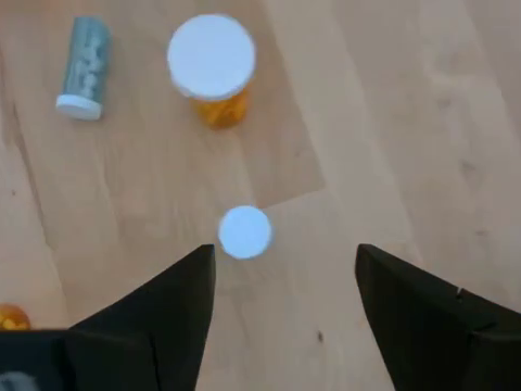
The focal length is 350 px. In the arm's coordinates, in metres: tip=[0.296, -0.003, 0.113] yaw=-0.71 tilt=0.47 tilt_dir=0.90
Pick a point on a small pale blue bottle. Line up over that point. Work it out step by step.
Small pale blue bottle: pixel (246, 232)
Spot straight below the gripper: (270, 245)
Gap right in the picture ≈ -0.014 m
Gap up in the picture ≈ 0.007 m
Picture right, in the arm's axes = (cos(yaw), sin(yaw)) = (cos(-0.71), sin(-0.71)) = (0.758, -0.652)
Picture up, in the arm's axes = (-sin(yaw), cos(yaw)) = (0.652, 0.758)
Move = gap right × picture right + gap up × picture up = -0.014 × (0.758, -0.652) + 0.007 × (0.652, 0.758) = (-0.006, 0.014) m
Goal = tip + move = (0.296, -0.003) + (-0.006, 0.014) = (0.290, 0.011) m
Distance to move = √((-0.006)² + 0.014²) = 0.015 m
Already lined up (within 0.02 m)? 0.015 < 0.02, so yes
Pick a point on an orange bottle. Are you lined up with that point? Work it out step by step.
Orange bottle: pixel (214, 63)
Spot straight below the gripper: (270, 245)
Gap right in the picture ≈ -0.031 m
Gap up in the picture ≈ 0.093 m
Picture right, in the arm's axes = (cos(yaw), sin(yaw)) = (cos(-0.71), sin(-0.71)) = (0.758, -0.652)
Picture up, in the arm's axes = (-sin(yaw), cos(yaw)) = (0.652, 0.758)
Move = gap right × picture right + gap up × picture up = -0.031 × (0.758, -0.652) + 0.093 × (0.652, 0.758) = (0.037, 0.091) m
Goal = tip + move = (0.296, -0.003) + (0.037, 0.091) = (0.333, 0.088) m
Distance to move = √(0.037² + 0.091²) = 0.098 m
Lined up (within 0.02 m)? 0.098 ≥ 0.02, so no
